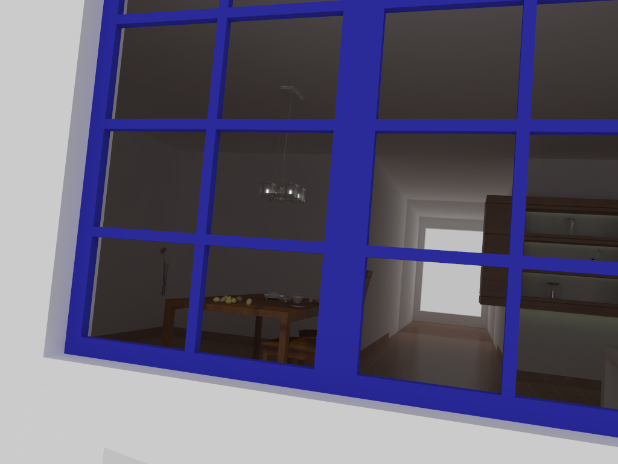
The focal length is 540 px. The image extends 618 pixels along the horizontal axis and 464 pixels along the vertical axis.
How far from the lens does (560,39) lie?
10.4 feet

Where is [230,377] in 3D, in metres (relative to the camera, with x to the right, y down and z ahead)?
(-0.22, 0.40, 1.48)

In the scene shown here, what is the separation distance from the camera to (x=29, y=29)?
1.68 metres

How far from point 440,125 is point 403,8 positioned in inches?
13.5

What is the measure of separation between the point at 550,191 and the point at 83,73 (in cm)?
557

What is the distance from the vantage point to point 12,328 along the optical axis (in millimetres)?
1595

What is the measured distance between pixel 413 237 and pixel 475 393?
10748 mm

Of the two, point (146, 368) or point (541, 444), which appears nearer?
point (541, 444)

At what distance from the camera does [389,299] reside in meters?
8.68

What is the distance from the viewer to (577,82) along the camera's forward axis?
12.4ft

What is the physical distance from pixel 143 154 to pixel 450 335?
6567mm

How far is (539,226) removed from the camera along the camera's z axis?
5.98 meters

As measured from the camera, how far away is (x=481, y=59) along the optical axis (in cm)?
354

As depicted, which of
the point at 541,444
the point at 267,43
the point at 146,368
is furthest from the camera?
the point at 267,43

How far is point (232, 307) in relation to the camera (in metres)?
3.57

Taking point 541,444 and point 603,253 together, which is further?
point 603,253

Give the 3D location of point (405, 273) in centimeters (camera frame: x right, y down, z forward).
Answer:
(192, 84, 1067)

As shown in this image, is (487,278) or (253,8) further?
(487,278)

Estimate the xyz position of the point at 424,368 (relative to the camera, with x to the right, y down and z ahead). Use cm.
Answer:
(133, 157, 618)

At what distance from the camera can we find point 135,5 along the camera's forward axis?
10.4 feet

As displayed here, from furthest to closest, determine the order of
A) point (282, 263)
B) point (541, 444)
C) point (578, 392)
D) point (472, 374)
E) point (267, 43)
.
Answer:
1. point (282, 263)
2. point (472, 374)
3. point (578, 392)
4. point (267, 43)
5. point (541, 444)

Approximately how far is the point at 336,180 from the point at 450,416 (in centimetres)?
65

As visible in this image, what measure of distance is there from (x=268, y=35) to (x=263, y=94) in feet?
3.98
